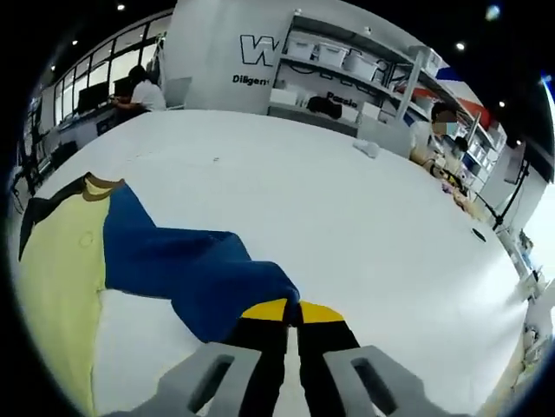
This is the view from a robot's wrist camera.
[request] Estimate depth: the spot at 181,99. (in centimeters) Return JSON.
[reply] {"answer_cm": 144.7}
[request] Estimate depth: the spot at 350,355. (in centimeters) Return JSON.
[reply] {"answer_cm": 5.2}
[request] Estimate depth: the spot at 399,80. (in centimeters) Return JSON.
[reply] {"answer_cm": 174.3}
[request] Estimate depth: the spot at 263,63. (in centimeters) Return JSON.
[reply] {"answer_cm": 172.7}
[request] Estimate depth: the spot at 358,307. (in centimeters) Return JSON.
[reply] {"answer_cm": 19.1}
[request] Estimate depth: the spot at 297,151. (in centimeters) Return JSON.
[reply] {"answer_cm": 50.7}
